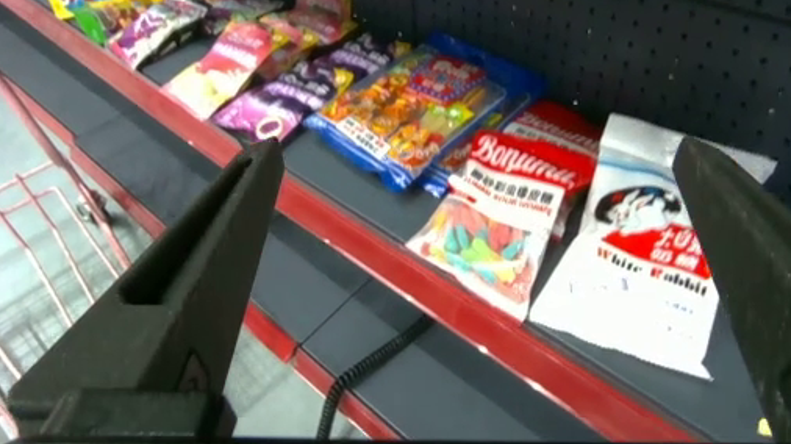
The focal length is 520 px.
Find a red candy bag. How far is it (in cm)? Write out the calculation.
Location: (480, 238)
Opposite edges: (450, 187), (550, 236)
Apparent span = sqrt((550 - 450)**2 + (236 - 187)**2) = 111 px
Actual span ~ 10.8 cm
Depth = focal length * actual span / apparent span = 520 * 10.8 / 111 = 50.6 cm
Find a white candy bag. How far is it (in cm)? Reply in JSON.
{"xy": [630, 297], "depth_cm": 41.7}
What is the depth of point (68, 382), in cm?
6.6
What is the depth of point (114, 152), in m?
1.20
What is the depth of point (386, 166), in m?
0.53
